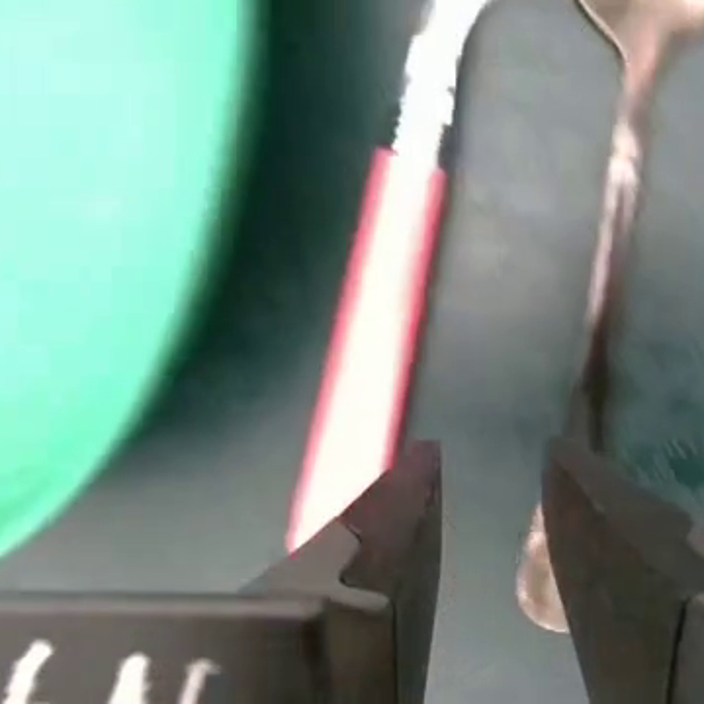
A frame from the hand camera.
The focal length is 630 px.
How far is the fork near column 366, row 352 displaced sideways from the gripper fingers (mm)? left by 22
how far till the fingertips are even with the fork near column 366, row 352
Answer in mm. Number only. 19
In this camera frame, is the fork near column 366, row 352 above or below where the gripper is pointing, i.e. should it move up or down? up
